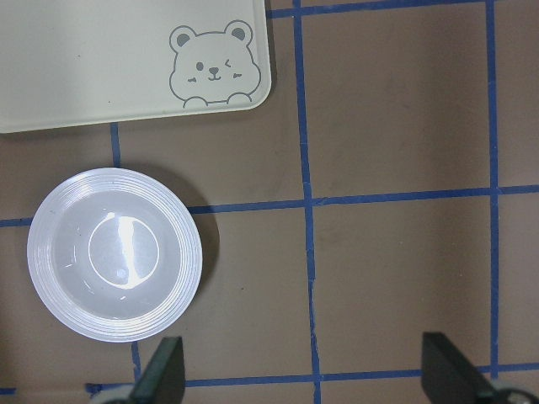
Question: My fingers vs the plate at x=114, y=250: how far apart, left to right (centimeters)? Positive means right.
Answer: -22.0

Question: Tell me the along-axis distance from the gripper's tips to the plate at x=114, y=250. [centimeters]
Answer: 35.5

